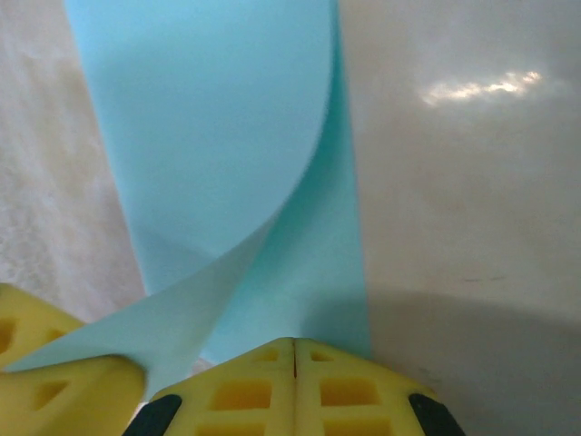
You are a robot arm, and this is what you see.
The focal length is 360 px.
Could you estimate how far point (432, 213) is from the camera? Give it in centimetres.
6.2
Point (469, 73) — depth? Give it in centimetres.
5.2
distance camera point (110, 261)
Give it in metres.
0.171
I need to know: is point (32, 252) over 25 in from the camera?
no
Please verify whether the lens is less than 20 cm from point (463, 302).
yes
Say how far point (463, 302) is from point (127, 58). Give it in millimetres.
112
